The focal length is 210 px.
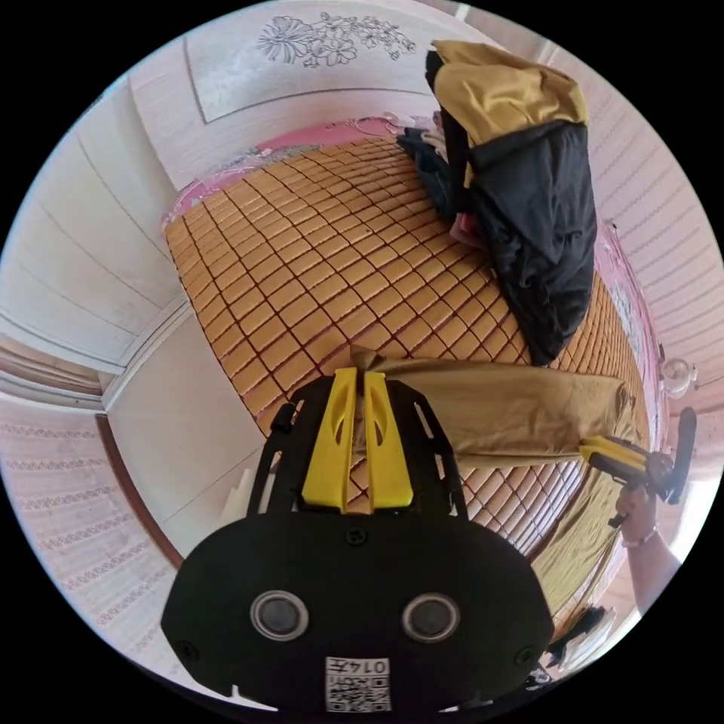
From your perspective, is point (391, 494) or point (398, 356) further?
point (398, 356)

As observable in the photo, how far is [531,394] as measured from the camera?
22.7cm

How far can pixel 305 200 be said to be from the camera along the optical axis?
0.807 feet

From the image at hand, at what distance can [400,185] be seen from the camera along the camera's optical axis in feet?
0.899

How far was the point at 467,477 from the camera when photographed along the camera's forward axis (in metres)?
0.201

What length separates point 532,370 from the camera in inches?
9.15

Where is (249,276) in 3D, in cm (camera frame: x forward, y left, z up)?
(21.5, 13.8, 10.9)

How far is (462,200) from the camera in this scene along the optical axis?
0.544ft

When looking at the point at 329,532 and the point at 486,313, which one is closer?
the point at 329,532

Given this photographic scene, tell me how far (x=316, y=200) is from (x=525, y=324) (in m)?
0.343

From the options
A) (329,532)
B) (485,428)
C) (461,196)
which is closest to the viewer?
(329,532)

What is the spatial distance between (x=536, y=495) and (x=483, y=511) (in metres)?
0.101

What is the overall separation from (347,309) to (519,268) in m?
0.214

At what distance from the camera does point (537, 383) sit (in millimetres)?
231

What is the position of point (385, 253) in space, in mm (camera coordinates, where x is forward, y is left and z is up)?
(242, -25, 143)

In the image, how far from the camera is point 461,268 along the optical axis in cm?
25.3

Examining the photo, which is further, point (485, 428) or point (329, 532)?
point (485, 428)

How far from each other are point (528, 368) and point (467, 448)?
0.450 feet

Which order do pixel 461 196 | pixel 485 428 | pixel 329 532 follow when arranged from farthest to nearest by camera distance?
pixel 485 428 → pixel 461 196 → pixel 329 532

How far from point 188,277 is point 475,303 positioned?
0.380 meters

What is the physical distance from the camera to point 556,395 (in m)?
0.232

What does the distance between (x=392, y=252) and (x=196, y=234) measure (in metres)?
0.293

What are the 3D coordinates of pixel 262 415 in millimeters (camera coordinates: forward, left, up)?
(193, 103, -46)
